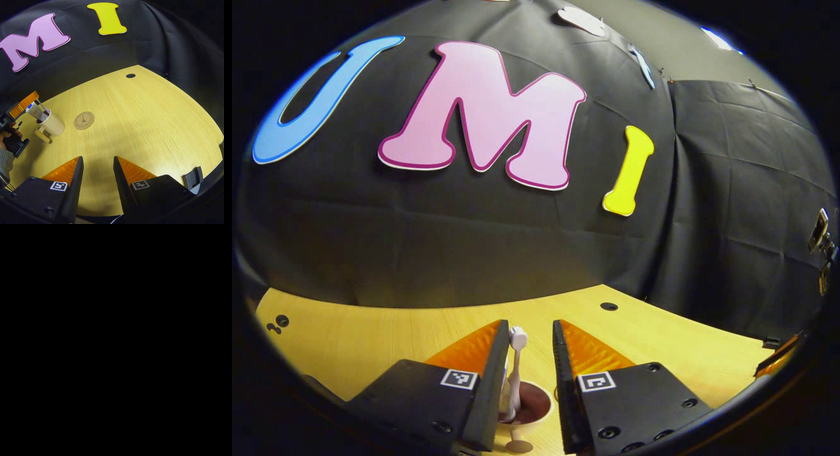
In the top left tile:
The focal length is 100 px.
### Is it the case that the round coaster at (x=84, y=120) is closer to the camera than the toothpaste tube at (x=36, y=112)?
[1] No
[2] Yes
1

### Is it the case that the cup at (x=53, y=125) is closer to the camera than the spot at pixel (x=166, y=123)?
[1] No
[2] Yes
1

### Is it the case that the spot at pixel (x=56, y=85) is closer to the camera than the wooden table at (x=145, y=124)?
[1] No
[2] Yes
1

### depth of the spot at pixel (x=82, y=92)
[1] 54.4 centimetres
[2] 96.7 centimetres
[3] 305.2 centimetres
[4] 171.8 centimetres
1

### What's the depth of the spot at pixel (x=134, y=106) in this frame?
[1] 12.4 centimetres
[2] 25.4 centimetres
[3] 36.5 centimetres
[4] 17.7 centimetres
3

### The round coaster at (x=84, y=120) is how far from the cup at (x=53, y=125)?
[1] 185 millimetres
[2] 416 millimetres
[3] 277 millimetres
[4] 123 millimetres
4

